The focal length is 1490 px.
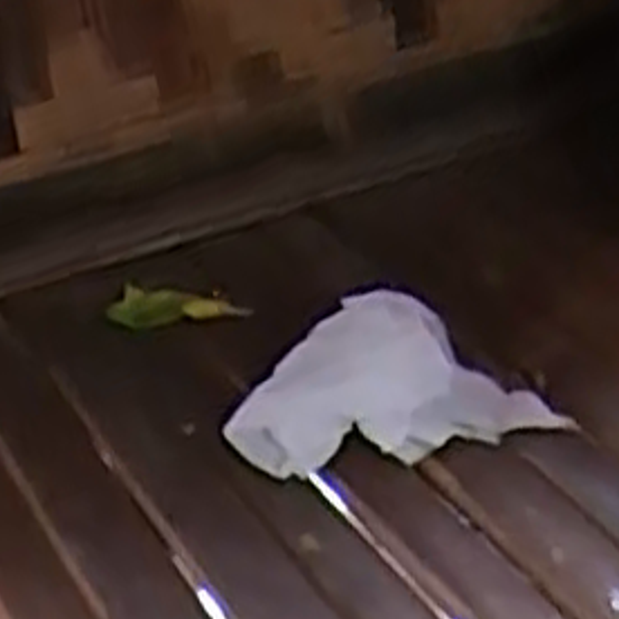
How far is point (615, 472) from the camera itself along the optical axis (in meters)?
0.495

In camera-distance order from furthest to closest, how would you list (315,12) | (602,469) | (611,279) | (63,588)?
(315,12)
(611,279)
(602,469)
(63,588)

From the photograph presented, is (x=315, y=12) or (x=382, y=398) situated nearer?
(x=382, y=398)

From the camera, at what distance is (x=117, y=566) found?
460 millimetres

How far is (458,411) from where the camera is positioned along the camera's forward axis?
51.9cm

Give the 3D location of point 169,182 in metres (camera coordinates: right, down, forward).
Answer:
(-0.062, -0.056, 0.656)

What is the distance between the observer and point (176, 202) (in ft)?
2.155

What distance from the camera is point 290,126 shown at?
2.238ft

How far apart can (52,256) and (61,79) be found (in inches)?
2.97

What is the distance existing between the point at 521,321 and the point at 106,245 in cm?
18.4

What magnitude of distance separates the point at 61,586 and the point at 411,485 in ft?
0.399

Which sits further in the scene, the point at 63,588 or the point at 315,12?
the point at 315,12

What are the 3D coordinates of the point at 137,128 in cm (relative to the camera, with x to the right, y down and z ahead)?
(-7.5, -7.9, 64.6)

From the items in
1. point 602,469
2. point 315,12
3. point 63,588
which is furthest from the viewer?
point 315,12

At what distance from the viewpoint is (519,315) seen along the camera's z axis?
1.904 feet

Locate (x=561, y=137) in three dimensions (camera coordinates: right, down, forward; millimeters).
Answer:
(119, -81, 720)

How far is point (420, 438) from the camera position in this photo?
512mm

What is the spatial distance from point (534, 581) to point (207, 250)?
265 millimetres

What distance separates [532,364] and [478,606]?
0.129 m

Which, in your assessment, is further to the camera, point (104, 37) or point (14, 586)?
point (104, 37)

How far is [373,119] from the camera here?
703 millimetres

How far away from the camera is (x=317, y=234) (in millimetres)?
683

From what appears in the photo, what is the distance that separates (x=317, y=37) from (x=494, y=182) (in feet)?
0.359
